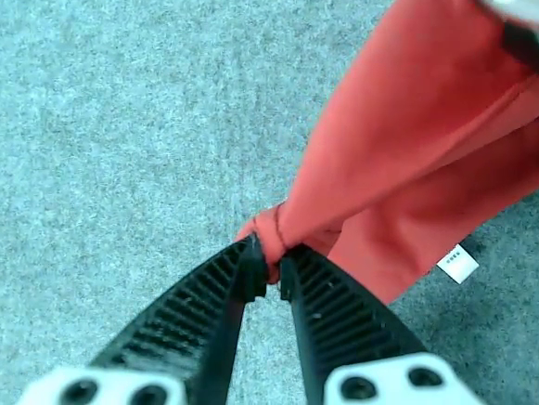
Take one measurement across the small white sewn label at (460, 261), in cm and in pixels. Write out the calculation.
Actual size ≈ 1.6 cm
Endpoints: (447, 275), (468, 254)
Size in the image = √((468 - 447)² + (275 - 254)²) = 30 px
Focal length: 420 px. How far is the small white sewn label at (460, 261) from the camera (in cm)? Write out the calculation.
Depth = focal length × actual size / size in the image = 420 × 1.6 / 30 = 22.4 cm
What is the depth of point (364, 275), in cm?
19.2
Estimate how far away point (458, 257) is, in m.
0.23
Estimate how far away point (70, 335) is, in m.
0.29
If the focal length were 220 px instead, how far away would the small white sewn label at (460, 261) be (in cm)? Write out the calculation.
Depth = focal length × actual size / size in the image = 220 × 1.6 / 30 = 11.7 cm
